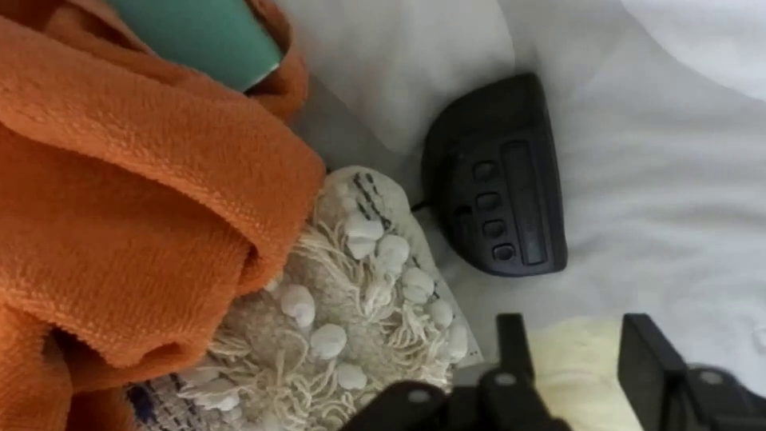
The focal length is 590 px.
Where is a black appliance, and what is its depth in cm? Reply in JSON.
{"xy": [499, 177], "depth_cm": 26.8}
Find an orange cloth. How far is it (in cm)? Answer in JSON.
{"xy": [77, 225], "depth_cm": 17.7}
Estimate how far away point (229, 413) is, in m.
0.237
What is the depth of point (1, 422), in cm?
15.8
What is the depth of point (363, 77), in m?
0.261
